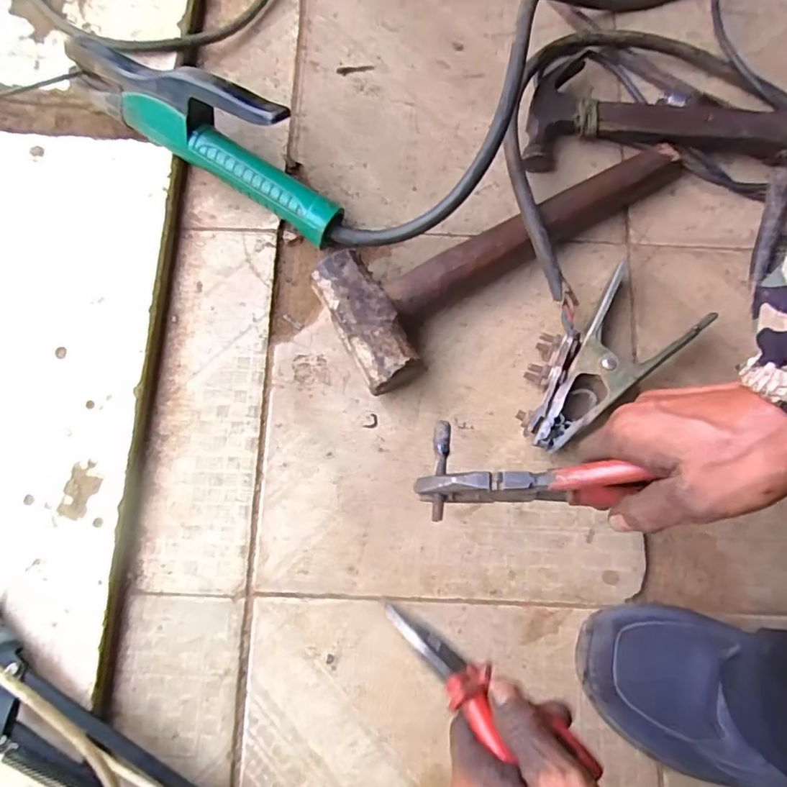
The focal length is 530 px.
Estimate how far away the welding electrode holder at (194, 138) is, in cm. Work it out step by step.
Edge pixels: (67, 38), (342, 211)
Real span: about 26.6 cm
Span in the image = sqrt((342 - 67)^2 + (211 - 38)^2) = 325 px
Distance = focal length * real span / span in the image = 530 * 26.6 / 325 = 43.4 cm
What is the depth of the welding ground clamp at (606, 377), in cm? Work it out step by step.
Edge pixels: (551, 452), (710, 313)
Real span: about 16.6 cm
Span in the image = sqrt((710 - 551)^2 + (452 - 313)^2) = 211 px
Distance = focal length * real span / span in the image = 530 * 16.6 / 211 = 41.7 cm
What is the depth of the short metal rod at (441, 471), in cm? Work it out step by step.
Edge pixels: (442, 420), (438, 522)
Real span: about 6.7 cm
Span in the image = sqrt((442 - 438)^2 + (522 - 420)^2) = 102 px
Distance = focal length * real span / span in the image = 530 * 6.7 / 102 = 34.8 cm
